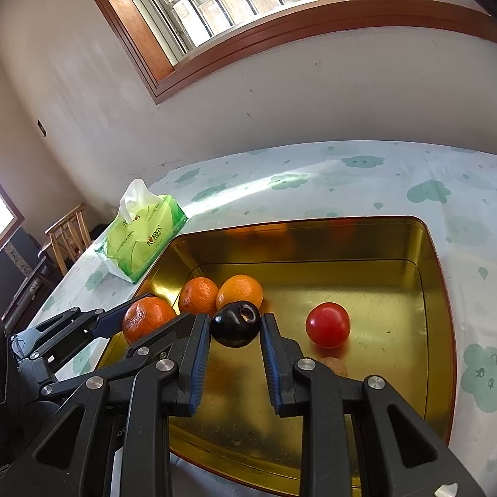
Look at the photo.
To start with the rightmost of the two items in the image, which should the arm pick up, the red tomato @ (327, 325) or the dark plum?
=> The red tomato
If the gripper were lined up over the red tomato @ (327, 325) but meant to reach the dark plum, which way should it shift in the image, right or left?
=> Left
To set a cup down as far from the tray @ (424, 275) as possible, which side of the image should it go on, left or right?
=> Left
